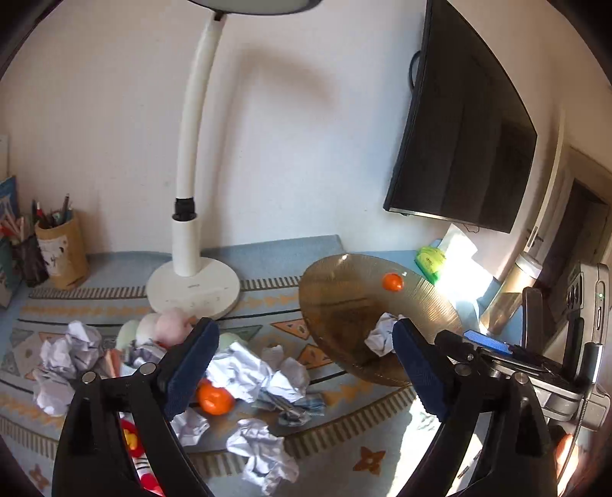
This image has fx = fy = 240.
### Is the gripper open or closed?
It is open.

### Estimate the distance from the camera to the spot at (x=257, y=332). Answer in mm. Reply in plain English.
The depth is 315 mm.

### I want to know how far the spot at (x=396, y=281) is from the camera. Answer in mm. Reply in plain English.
I'd estimate 409 mm.

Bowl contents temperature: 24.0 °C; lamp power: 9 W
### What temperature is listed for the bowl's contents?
The listed temperature of the bowl's contents is 24.0 °C.

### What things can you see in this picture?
There is a lamp, a wall-mounted screen, a bowl, crumpled paper, small orange round objects, pen holders and a patterned cloth on a table.

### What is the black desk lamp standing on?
The lamp is white; it stands on the table.

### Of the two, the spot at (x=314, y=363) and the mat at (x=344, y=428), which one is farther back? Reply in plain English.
the spot at (x=314, y=363)

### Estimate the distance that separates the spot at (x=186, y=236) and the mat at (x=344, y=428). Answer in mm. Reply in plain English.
Roughly 336 mm in a straight line.

